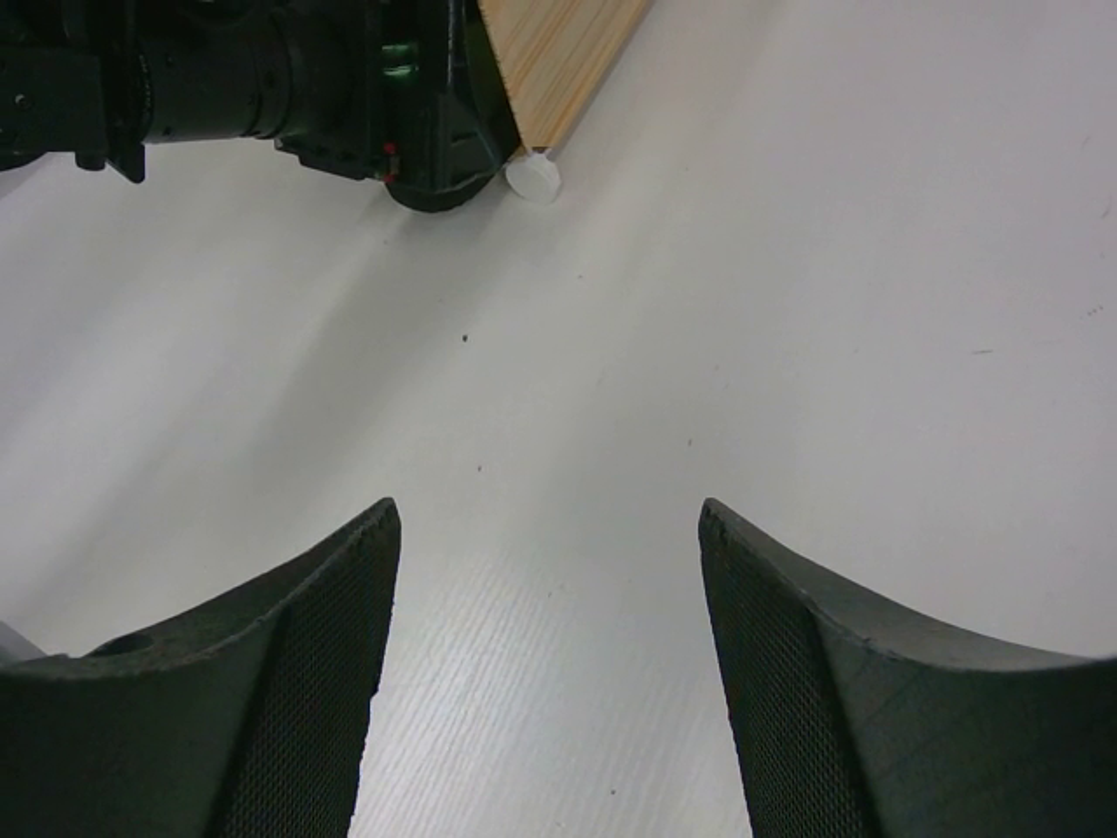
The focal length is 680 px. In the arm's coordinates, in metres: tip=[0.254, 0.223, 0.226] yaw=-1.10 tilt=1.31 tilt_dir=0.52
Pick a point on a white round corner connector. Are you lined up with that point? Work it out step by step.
White round corner connector: at (533, 175)
Going straight down, the gripper lands at: (632, 640)
Error right in the image ≈ -0.046 m
Error up in the image ≈ 0.285 m
Image right, in the arm's axes = (cos(yaw), sin(yaw)) = (cos(-1.10), sin(-1.10)) = (0.454, -0.891)
Image up, in the arm's axes = (-sin(yaw), cos(yaw)) = (0.891, 0.454)
Move = error right × image right + error up × image up = -0.046 × (0.454, -0.891) + 0.285 × (0.891, 0.454) = (0.233, 0.170) m
New position = tip + move = (0.254, 0.223) + (0.233, 0.170) = (0.487, 0.393) m
Distance to move = √(0.233² + 0.170²) = 0.288 m
Lined up (within 0.02 m)? 0.288 ≥ 0.02, so no
